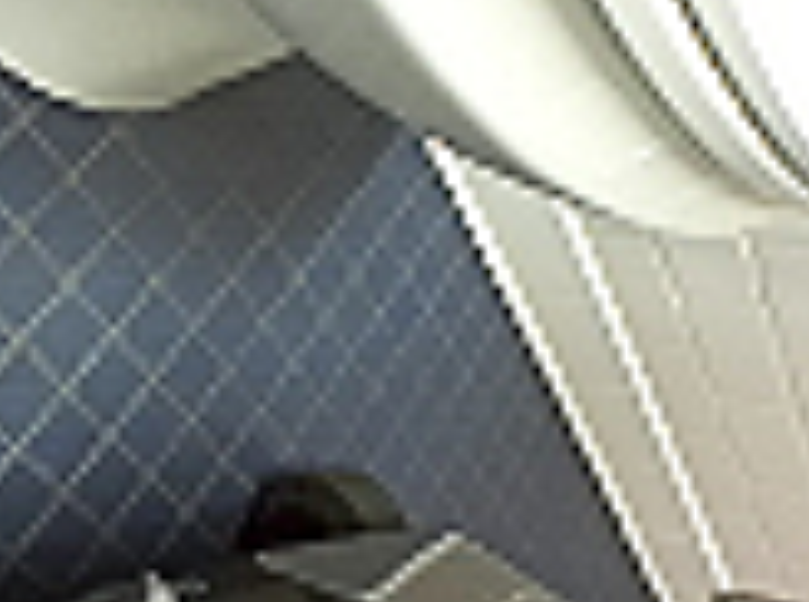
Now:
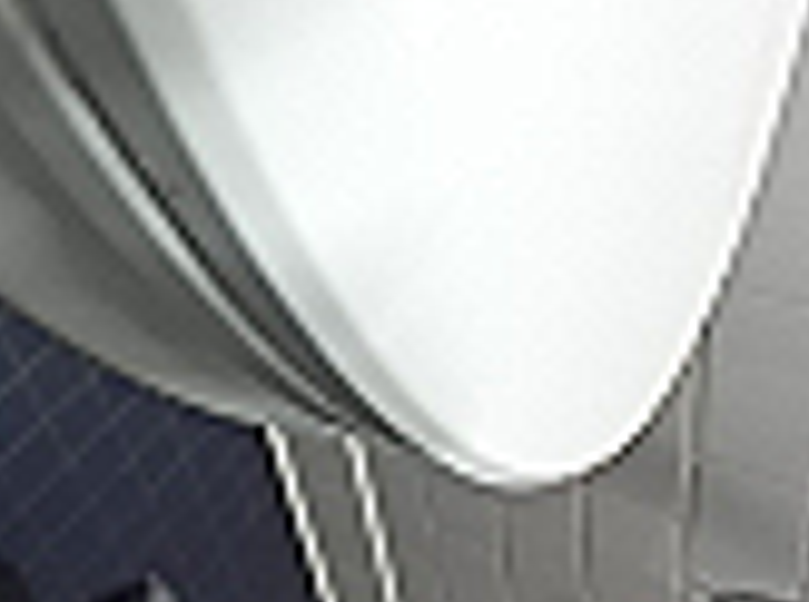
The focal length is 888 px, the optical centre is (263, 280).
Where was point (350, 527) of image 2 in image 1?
[629, 420]
